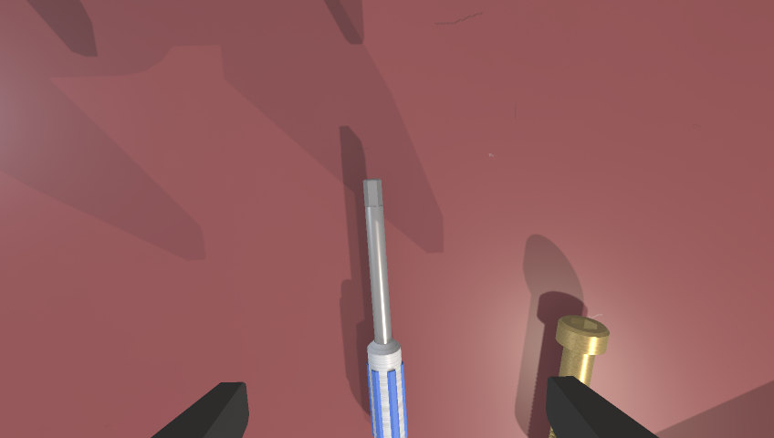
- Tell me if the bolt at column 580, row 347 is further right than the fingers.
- Yes.
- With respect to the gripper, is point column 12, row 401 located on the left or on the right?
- Confirmed: left.
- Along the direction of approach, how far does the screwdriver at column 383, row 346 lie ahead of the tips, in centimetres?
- 4.3 cm along the approach axis.
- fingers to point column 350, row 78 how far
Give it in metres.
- 0.111 m.
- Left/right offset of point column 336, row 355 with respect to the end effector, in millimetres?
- Close to 25 mm to the left.
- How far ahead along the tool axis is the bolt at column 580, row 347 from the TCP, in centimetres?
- Roughly 3.8 cm ahead of the tips.
